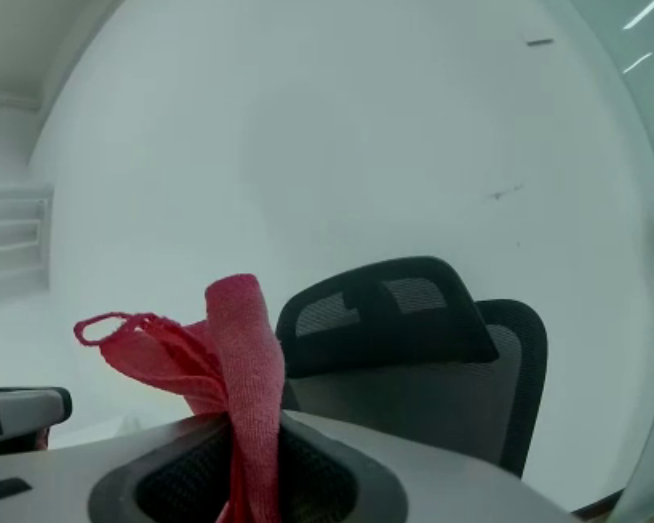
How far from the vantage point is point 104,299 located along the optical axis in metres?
0.735

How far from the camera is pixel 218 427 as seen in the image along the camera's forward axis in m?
0.072

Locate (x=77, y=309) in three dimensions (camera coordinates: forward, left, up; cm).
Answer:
(81.5, 128.5, -22.4)

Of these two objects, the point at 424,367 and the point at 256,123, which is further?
the point at 256,123

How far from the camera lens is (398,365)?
0.409m

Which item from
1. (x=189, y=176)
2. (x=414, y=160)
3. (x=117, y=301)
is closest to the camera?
(x=414, y=160)

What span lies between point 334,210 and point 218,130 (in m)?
0.373

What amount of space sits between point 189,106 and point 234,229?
399mm

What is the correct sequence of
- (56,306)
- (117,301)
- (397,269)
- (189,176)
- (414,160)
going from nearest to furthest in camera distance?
(397,269), (414,160), (189,176), (117,301), (56,306)

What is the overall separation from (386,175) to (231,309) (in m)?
0.472

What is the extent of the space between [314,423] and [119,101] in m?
1.148

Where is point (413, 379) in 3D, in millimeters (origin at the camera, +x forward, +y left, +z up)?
(400, -159, -200)

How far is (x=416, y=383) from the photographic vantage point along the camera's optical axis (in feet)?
1.301

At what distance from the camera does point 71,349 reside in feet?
2.905

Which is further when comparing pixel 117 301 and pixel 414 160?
pixel 117 301

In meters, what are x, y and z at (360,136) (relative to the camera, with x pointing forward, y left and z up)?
(0.494, -0.077, 0.257)

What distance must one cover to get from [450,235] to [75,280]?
1.502 m

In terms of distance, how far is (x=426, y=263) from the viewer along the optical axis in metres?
0.353

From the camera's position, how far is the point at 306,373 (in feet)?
1.447

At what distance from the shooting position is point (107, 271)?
707 millimetres

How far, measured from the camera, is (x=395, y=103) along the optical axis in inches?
18.55

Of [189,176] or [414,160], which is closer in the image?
[414,160]

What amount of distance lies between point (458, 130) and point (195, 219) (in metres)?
0.647
